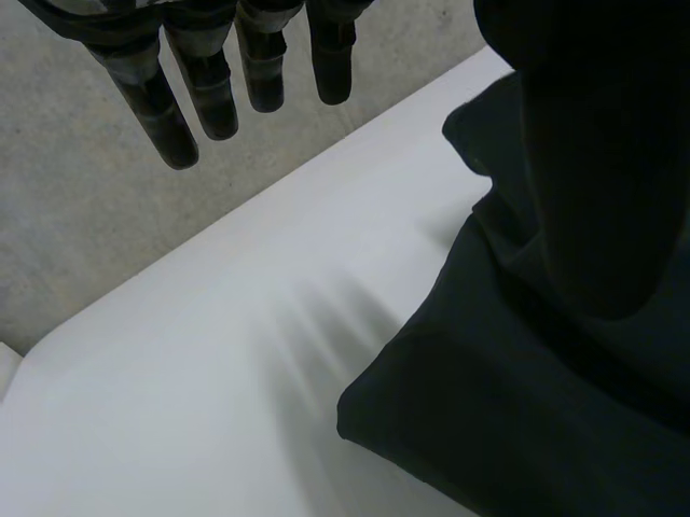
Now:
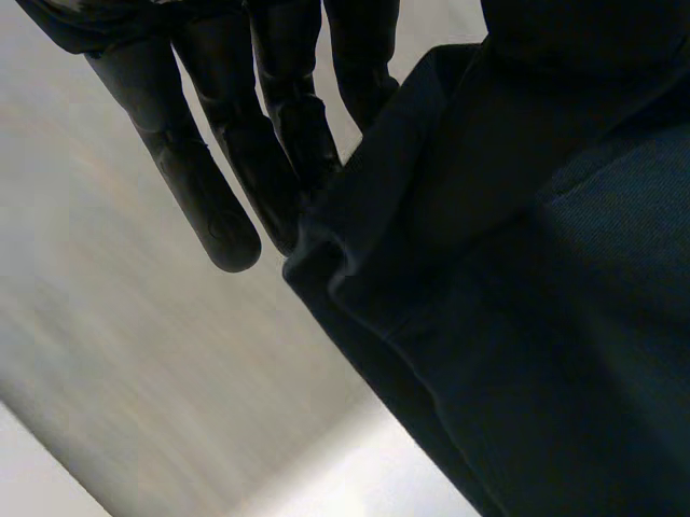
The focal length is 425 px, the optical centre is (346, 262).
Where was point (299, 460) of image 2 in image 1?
[150, 250]
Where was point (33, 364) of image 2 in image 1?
out of view
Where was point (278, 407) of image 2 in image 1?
[126, 194]
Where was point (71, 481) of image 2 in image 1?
out of view
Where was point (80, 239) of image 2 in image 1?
out of view
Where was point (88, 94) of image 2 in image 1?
out of view
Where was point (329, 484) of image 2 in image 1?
[177, 265]
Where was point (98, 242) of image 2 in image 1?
out of view
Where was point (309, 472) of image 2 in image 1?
[161, 260]
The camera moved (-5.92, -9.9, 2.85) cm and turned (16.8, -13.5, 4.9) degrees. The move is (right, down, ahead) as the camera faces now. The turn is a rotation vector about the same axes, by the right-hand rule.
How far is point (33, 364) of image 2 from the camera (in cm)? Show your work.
Same point in image 1: out of view, so can't triangulate
Estimated depth ≈ 53.2 cm
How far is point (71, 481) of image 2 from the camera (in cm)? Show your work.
Same point in image 1: out of view, so can't triangulate
Estimated depth ≈ 53.6 cm
